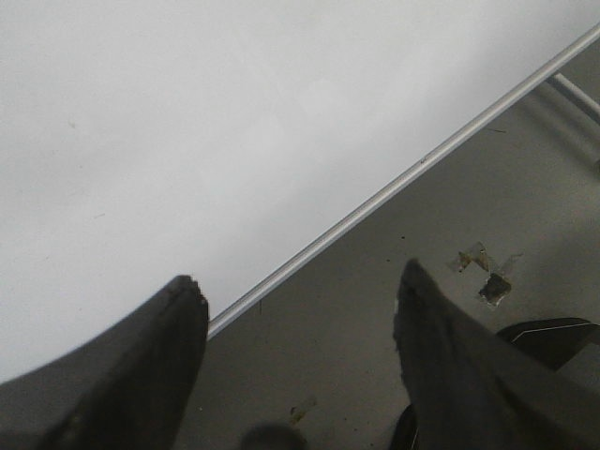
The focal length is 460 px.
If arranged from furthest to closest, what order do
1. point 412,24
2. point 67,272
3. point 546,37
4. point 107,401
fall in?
point 546,37 → point 412,24 → point 67,272 → point 107,401

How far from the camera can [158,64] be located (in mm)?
304

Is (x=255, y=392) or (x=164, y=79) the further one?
(x=255, y=392)

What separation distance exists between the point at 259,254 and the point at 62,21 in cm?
23.9

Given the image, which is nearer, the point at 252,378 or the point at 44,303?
the point at 44,303

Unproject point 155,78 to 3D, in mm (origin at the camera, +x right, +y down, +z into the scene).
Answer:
(-97, -84, 307)

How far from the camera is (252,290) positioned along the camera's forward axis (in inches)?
17.39

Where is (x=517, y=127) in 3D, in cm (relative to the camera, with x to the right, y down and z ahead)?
(56.9, -20.0, 121.9)

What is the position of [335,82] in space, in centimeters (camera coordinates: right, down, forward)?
(2.8, -9.9, 37.5)

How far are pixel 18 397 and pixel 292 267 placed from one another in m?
0.388

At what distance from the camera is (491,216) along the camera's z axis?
1143 millimetres

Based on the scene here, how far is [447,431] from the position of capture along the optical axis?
0.291 feet

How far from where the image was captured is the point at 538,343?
915mm

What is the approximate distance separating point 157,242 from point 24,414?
31.4cm

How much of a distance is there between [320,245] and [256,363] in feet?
2.396

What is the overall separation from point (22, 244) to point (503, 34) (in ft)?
1.446

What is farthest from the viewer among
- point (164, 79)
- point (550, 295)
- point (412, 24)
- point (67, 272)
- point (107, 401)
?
point (550, 295)

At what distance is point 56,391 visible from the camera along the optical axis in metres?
0.068

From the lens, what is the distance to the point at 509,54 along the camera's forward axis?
0.453 metres

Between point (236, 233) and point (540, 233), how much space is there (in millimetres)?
958

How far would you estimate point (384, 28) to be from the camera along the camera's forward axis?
0.372m

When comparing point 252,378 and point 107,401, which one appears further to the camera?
point 252,378

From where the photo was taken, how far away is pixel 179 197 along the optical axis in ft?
1.169
